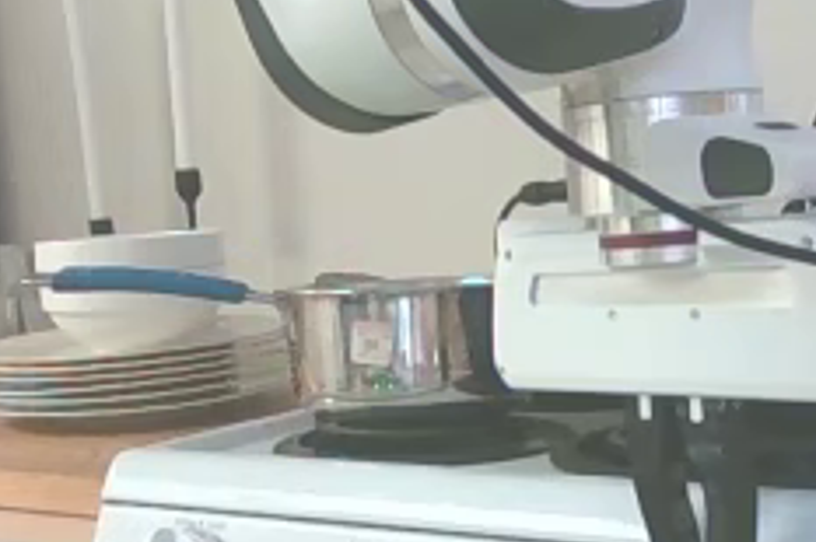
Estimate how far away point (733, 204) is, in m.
0.535
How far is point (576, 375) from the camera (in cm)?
62.4
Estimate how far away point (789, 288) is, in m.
0.543
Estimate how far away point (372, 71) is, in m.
0.537
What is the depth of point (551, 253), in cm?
62.3
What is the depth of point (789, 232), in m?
0.527
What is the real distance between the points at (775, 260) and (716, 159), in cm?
4.7
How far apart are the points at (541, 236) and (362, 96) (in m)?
0.112
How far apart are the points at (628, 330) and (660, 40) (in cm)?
13.1
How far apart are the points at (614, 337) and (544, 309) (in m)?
0.043
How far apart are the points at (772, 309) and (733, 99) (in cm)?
8.7
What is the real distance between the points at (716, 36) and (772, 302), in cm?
11.0
